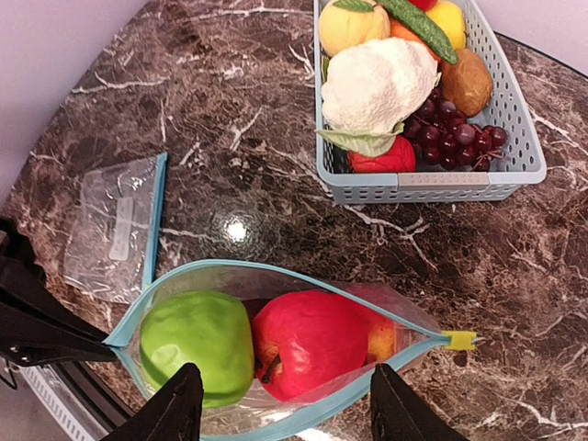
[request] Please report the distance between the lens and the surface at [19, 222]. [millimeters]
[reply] About 450 mm from the camera.
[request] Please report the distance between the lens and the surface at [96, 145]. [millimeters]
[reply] About 449 mm from the camera.
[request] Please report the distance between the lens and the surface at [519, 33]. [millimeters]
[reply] About 353 mm from the camera.
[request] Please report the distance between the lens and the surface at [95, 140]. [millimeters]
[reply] About 455 mm from the camera.
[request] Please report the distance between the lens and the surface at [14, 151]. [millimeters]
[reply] About 483 mm from the camera.
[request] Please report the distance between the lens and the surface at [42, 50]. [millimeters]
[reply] About 461 mm from the camera.
